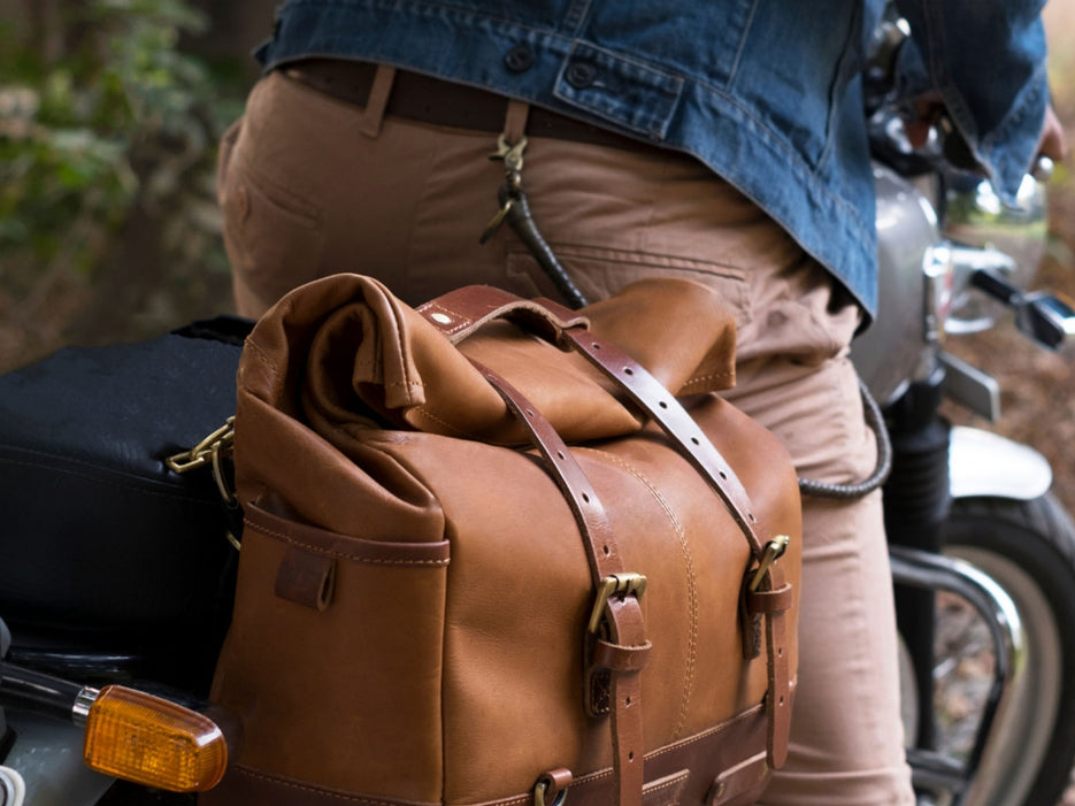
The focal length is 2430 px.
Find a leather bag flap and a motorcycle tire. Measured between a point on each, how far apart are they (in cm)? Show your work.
Leather bag flap: at (445, 376), depth ≈ 140.6 cm
Motorcycle tire: at (1053, 673), depth ≈ 246.7 cm
Offset in the image plane ≈ 60.1 cm
Depth offset = 246.7 − 140.6 = 106.1 cm
Total distance = √(offset in the image plane² + depth offset²) = √(60.1² + 106.1²) = 121.9 cm
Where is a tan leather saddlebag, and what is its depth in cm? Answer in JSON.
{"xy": [486, 608], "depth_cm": 139.0}
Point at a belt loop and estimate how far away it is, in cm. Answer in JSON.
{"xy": [377, 100], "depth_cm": 168.7}
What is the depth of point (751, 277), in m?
1.711
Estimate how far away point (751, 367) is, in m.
1.750
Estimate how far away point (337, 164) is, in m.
1.711
